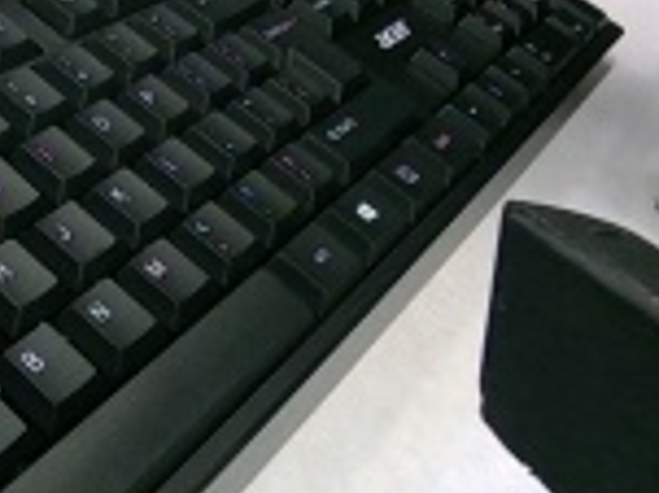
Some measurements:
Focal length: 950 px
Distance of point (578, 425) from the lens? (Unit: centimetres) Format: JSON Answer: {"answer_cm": 9.4}
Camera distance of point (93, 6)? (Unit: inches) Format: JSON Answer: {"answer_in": 9.8}
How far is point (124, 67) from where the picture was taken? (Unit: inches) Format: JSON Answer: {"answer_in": 9.4}
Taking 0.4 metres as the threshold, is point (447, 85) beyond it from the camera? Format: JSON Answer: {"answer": false}
